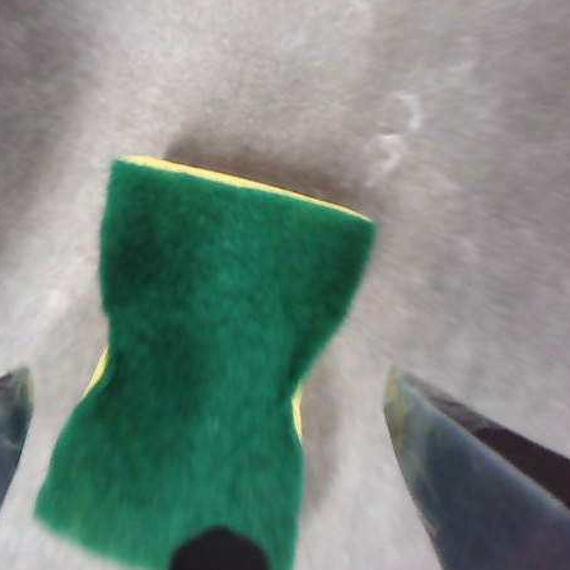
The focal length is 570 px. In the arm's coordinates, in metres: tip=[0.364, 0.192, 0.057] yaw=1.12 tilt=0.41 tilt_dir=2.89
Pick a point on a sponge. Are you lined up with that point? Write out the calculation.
Sponge: pixel (232, 274)
Spot straight below the gripper: (212, 375)
Error right in the picture: about 0.004 m
Error up in the picture: about 0.025 m
Picture right, in the arm's axes = (cos(yaw), sin(yaw)) = (cos(1.12), sin(1.12)) = (0.436, 0.900)
Picture up, in the arm's axes = (-sin(yaw), cos(yaw)) = (-0.900, 0.436)
Move = error right * picture right + error up * picture up = 0.004 * (0.436, 0.900) + 0.025 * (-0.900, 0.436) = (-0.021, 0.015) m
Goal = tip + move = (0.364, 0.192) + (-0.021, 0.015) = (0.343, 0.207) m
Length of the move = sqrt((-0.021)^2 + 0.015^2) = 0.026 m
Lined up (within 0.02 m)? 0.026 >= 0.02, so no
